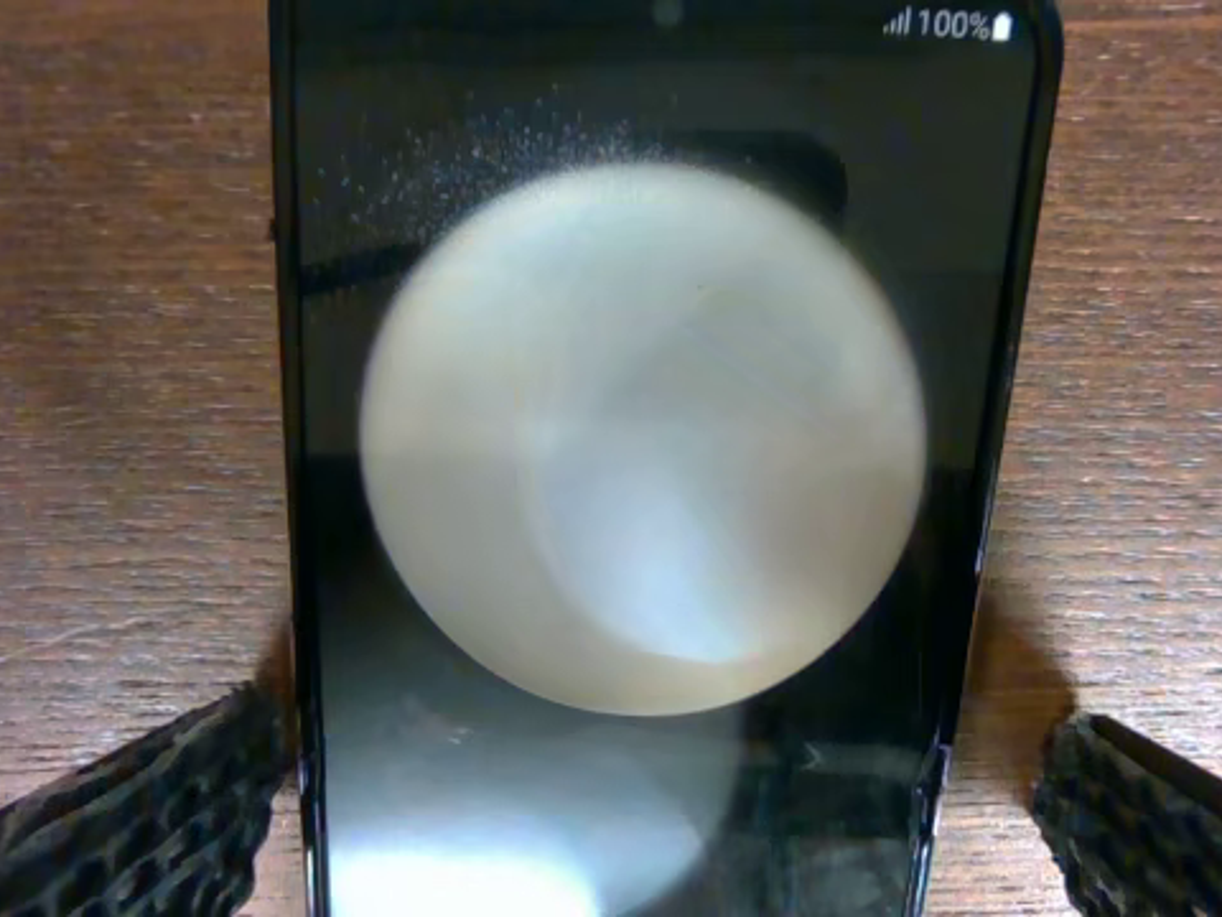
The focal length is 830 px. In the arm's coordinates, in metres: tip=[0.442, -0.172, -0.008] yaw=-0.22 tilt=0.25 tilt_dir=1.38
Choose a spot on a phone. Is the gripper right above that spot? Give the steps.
Phone: pixel (510, 798)
Going straight down, the gripper lands at: (670, 751)
Gap right in the picture ≈ -0.019 m
Gap up in the picture ≈ -0.006 m
Picture right, in the arm's axes = (cos(yaw), sin(yaw)) = (cos(-0.22), sin(-0.22)) = (0.976, -0.218)
Picture up, in the arm's axes = (-sin(yaw), cos(yaw)) = (0.218, 0.976)
Move = gap right × picture right + gap up × picture up = -0.019 × (0.976, -0.218) + (-0.006) × (0.218, 0.976) = (-0.020, -0.002) m
Goal = tip + move = (0.442, -0.172) + (-0.020, -0.002) = (0.422, -0.174) m
Distance to move = √((-0.020)² + (-0.002)²) = 0.02010 m
Lined up (within 0.02 m)? 0.02010 ≥ 0.02, so no
